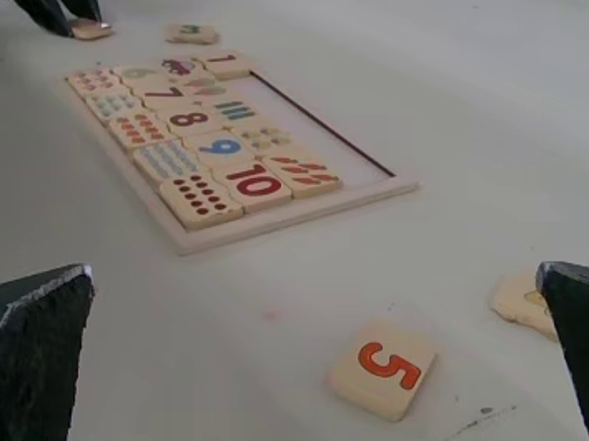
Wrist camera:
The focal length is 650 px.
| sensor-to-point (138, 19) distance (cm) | 50.7 |
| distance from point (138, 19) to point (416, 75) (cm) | 22.2 |
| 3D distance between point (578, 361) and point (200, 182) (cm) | 23.1 |
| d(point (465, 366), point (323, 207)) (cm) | 10.3 |
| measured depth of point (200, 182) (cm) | 30.5 |
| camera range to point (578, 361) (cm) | 9.5 |
